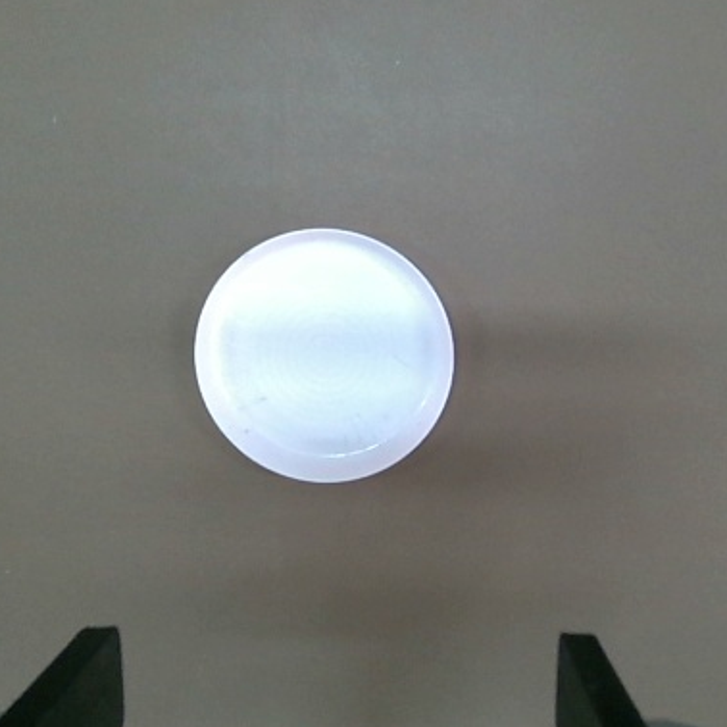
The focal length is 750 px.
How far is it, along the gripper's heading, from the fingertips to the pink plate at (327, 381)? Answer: 39.6cm.
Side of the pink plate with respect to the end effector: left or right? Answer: Left.
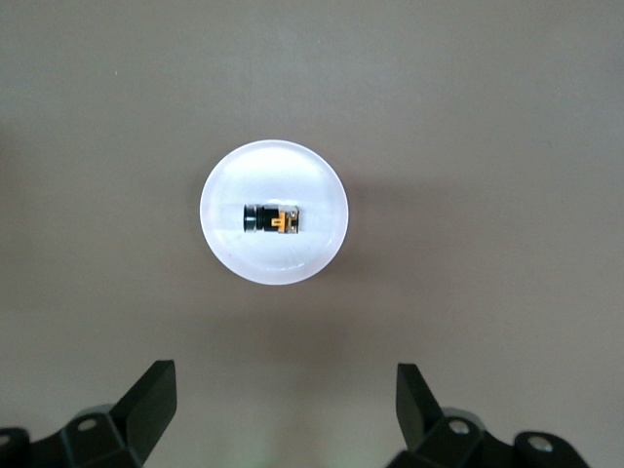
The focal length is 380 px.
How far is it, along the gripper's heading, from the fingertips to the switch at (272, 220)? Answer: 29.6cm.
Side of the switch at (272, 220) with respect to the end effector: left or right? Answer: Left.
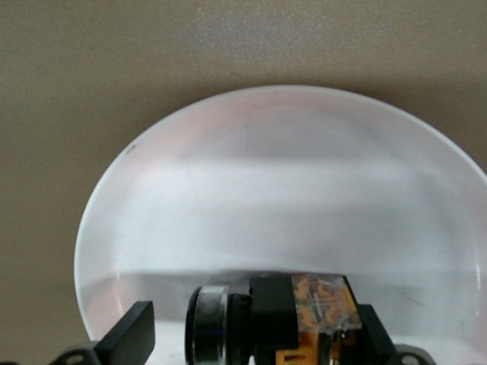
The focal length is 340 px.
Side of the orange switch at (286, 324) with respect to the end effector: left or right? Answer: Right.
